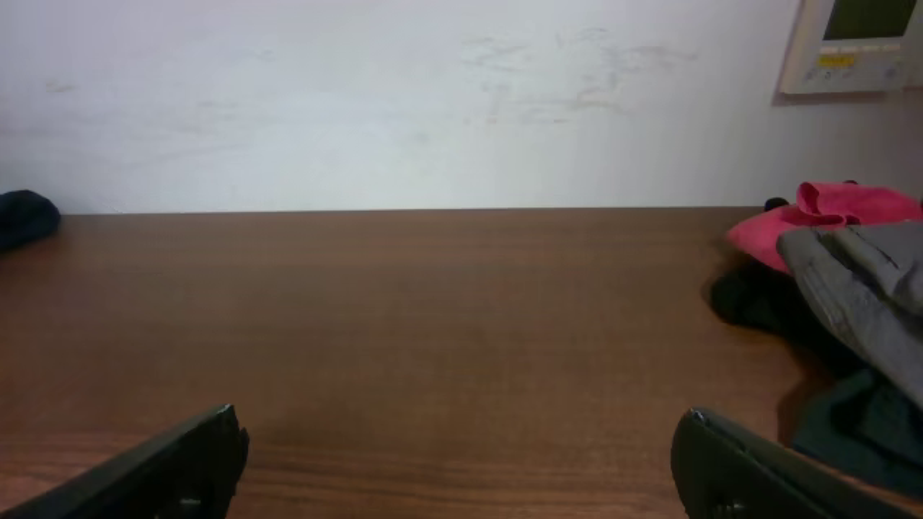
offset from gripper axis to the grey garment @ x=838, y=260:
29 cm to the right, then 8 cm down
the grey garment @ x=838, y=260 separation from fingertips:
39 cm
